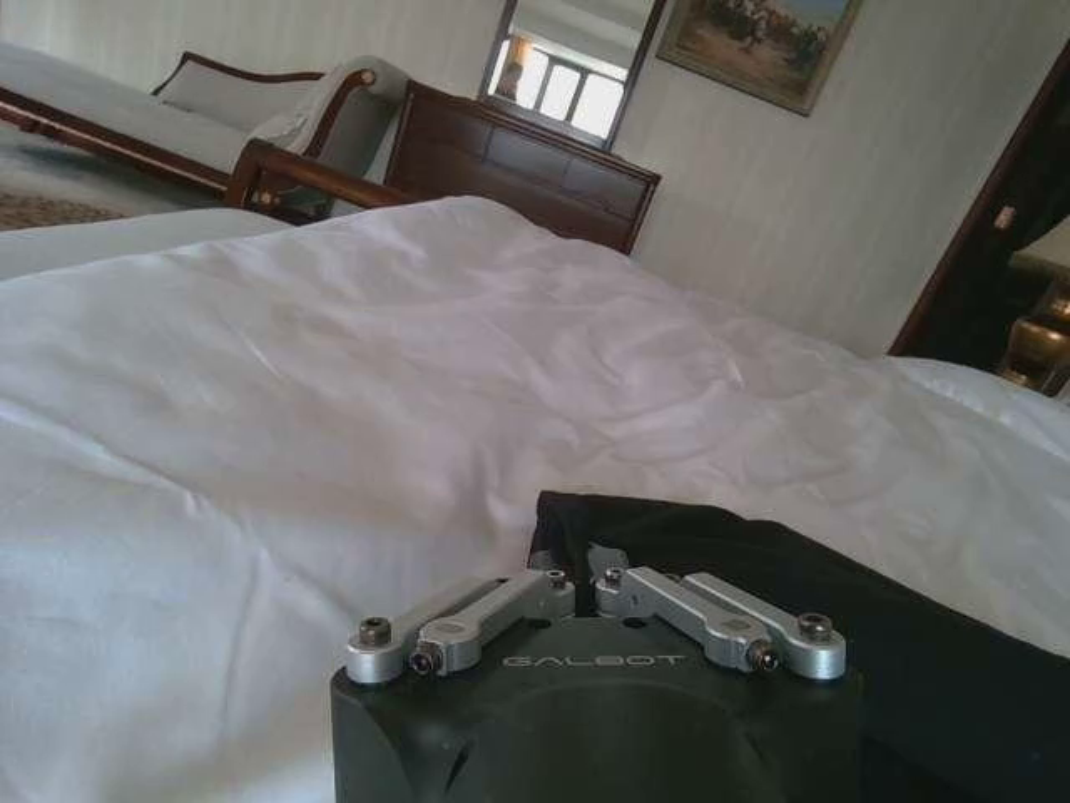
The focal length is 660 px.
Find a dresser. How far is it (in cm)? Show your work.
Position in the image: (458, 146)
Edge pixels: (398, 133), (646, 212)
Span in the image = √((646 − 398)² + (212 − 133)²) = 260 px
Actual span ≈ 114.9 cm
Distance = focal length × actual span ÷ span in the image = 660 × 114.9 ÷ 260 = 291.7 cm
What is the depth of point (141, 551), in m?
0.18
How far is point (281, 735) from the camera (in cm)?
16.7
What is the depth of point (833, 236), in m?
3.39
